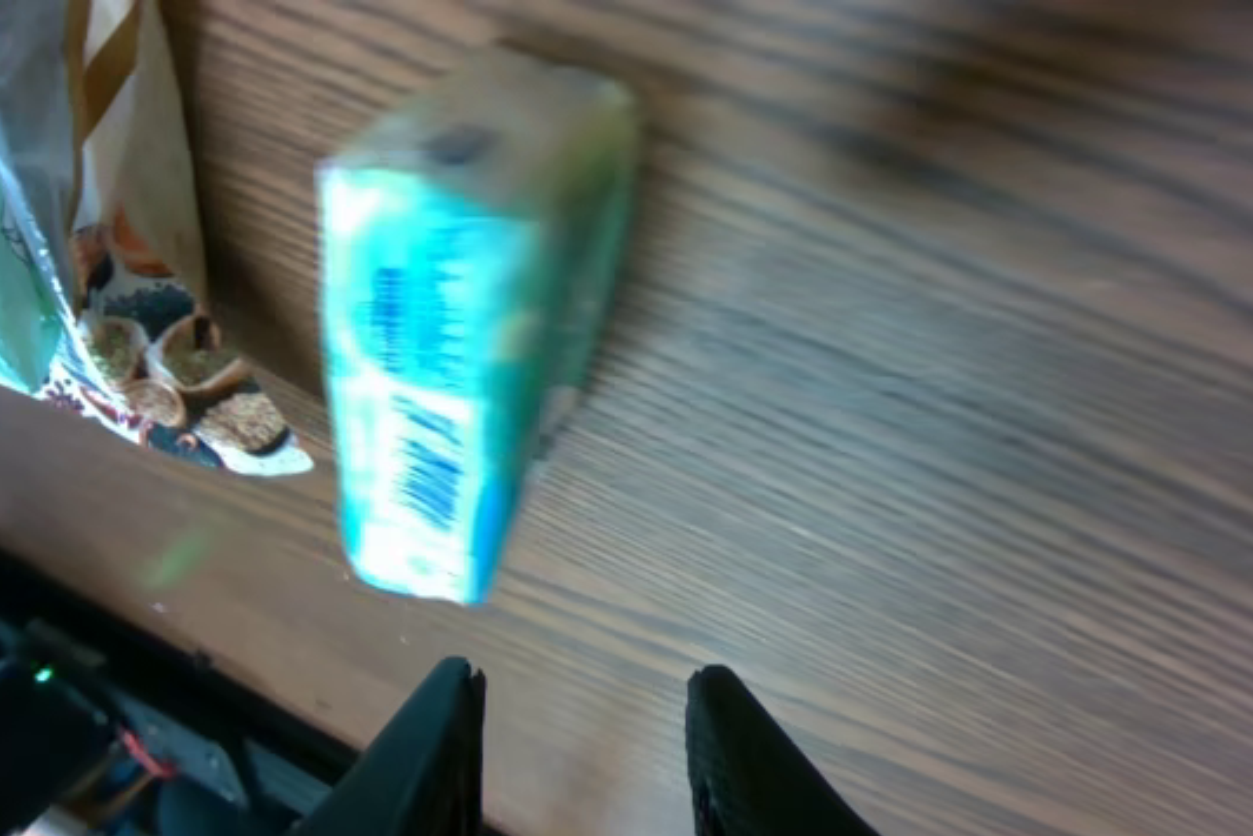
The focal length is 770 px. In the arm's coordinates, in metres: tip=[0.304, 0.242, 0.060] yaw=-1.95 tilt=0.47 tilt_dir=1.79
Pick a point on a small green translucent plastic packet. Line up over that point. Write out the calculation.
Small green translucent plastic packet: pixel (476, 189)
Where the gripper would land: (749, 402)
Error right in the image ≈ -0.026 m
Error up in the image ≈ 0.053 m
Image right, in the arm's axes = (cos(yaw), sin(yaw)) = (cos(-1.95), sin(-1.95)) = (-0.370, -0.929)
Image up, in the arm's axes = (-sin(yaw), cos(yaw)) = (0.929, -0.370)
Move = error right × image right + error up × image up = -0.026 × (-0.370, -0.929) + 0.053 × (0.929, -0.370) = (0.059, 0.005) m
New position = tip + move = (0.304, 0.242) + (0.059, 0.005) = (0.363, 0.247) m
Length of the move = √(0.059² + 0.005²) = 0.059 m
Lined up to begin with (within 0.02 m)? 0.059 ≥ 0.02, so no
